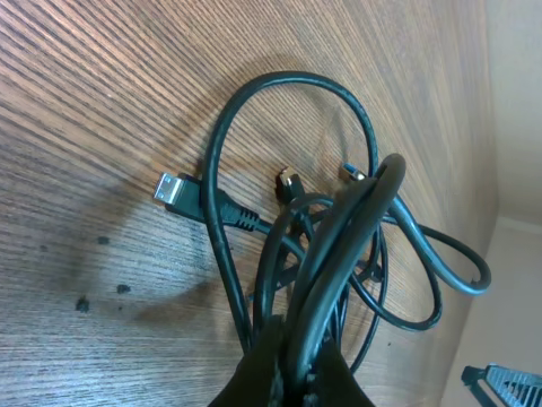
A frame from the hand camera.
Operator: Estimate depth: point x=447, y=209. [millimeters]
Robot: 495 mm
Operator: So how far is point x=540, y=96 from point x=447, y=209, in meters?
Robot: 0.239 m
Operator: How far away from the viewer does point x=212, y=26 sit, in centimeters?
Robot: 14.2 cm
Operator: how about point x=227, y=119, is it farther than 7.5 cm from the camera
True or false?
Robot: true
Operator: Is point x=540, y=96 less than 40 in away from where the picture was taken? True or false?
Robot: true
